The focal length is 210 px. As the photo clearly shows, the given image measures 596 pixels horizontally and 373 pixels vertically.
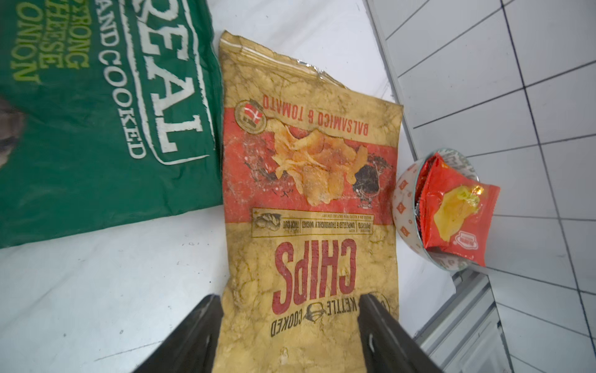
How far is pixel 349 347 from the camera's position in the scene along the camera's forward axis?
210 mm

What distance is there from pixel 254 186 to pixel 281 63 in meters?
0.118

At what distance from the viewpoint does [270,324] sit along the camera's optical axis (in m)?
0.168

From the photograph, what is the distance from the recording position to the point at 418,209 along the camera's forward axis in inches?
8.03

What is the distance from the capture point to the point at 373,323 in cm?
8.1

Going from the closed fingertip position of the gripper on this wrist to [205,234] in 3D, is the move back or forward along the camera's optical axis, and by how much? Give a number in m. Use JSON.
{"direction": "forward", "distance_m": 0.082}

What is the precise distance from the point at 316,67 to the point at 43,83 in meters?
0.206

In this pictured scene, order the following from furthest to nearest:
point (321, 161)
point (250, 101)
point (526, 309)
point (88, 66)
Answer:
1. point (526, 309)
2. point (321, 161)
3. point (250, 101)
4. point (88, 66)

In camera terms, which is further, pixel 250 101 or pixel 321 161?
pixel 321 161

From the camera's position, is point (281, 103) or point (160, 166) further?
point (281, 103)

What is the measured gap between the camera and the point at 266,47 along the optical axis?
0.644ft

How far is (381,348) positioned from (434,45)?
34.6 centimetres

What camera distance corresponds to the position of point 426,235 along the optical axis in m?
0.201

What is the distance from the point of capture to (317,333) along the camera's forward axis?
200 millimetres

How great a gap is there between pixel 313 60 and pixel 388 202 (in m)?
0.174

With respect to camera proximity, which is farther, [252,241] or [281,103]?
[281,103]

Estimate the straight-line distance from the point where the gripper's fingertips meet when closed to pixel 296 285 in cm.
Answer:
9.7

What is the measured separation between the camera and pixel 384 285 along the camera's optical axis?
9.29 inches

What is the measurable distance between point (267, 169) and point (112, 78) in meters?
0.120

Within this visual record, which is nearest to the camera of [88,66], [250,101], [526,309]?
[88,66]

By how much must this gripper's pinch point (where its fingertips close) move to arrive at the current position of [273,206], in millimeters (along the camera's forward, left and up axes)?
(84, 14, 35)

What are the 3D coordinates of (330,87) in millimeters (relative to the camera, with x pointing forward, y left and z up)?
(217, -42, 96)

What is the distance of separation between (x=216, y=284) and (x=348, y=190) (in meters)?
0.156

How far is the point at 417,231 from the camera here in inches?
7.59

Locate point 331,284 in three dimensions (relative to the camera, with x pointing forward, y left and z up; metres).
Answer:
(0.213, -0.043, -0.093)

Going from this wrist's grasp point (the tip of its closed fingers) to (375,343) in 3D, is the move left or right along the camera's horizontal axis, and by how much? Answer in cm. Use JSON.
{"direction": "right", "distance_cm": 3.3}

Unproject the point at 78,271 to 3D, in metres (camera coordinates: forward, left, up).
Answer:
(0.145, 0.147, -0.055)
